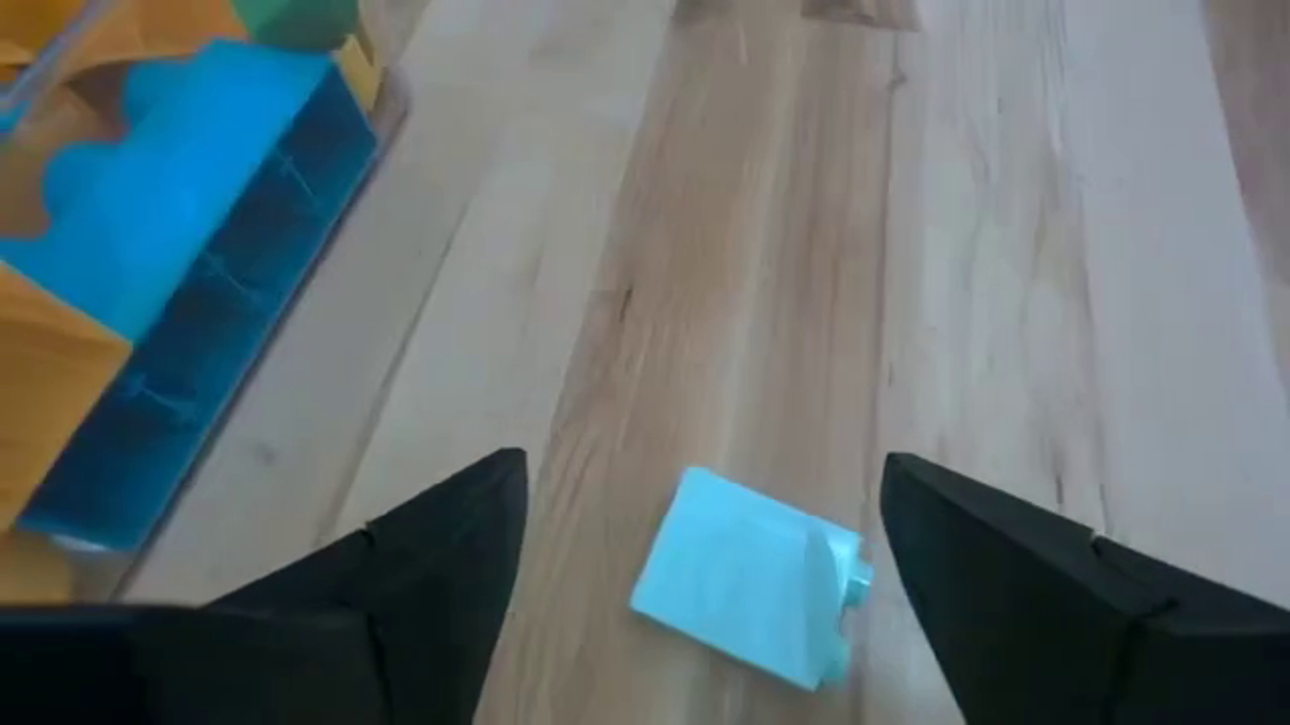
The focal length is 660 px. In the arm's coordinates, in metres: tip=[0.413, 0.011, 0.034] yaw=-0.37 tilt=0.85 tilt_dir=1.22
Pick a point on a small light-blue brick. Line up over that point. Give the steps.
Small light-blue brick: pixel (750, 581)
Where the gripper would land: (700, 525)
Gap right in the image ≈ 0.010 m
Gap up in the image ≈ -0.011 m
Image right, in the arm's axes = (cos(yaw), sin(yaw)) = (cos(-0.37), sin(-0.37)) = (0.932, -0.362)
Image up, in the arm's axes = (-sin(yaw), cos(yaw)) = (0.362, 0.932)
Move = gap right * image right + gap up * image up = 0.010 * (0.932, -0.362) + (-0.011) * (0.362, 0.932) = (0.005, -0.014) m
Goal = tip + move = (0.413, 0.011) + (0.005, -0.014) = (0.418, -0.003) m
Length of the move = sqrt(0.005^2 + (-0.014)^2) = 0.015 m
Lined up to begin with (within 0.02 m)? 0.015 < 0.02, so yes
